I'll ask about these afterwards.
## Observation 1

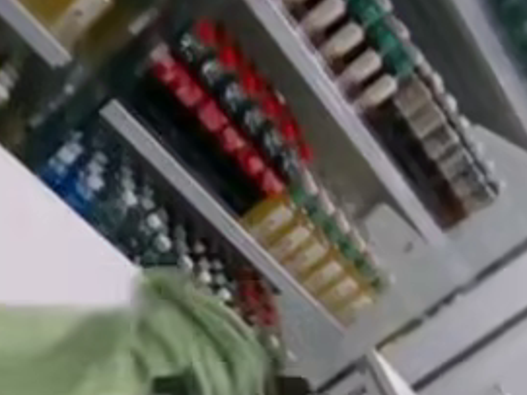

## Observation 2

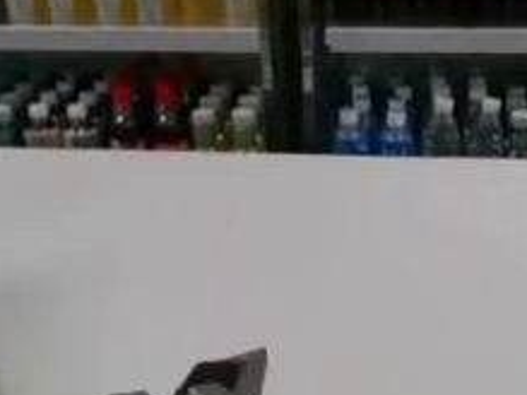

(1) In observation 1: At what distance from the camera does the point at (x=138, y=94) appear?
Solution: roughly 1.29 meters
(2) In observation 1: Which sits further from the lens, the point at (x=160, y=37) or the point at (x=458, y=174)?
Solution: the point at (x=458, y=174)
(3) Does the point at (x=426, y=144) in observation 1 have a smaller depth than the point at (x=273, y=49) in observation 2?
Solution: no
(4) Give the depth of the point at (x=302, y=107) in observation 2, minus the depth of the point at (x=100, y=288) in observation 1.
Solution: 0.78 meters
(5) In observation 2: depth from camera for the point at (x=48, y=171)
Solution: roughly 0.65 meters
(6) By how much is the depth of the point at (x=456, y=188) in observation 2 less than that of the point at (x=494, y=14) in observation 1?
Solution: 0.91 meters
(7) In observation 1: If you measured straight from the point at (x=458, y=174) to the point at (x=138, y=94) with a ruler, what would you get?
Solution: roughly 0.80 meters
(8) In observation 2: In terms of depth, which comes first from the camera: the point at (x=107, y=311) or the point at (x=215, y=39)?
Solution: the point at (x=107, y=311)
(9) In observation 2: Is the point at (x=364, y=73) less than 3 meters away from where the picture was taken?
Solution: yes
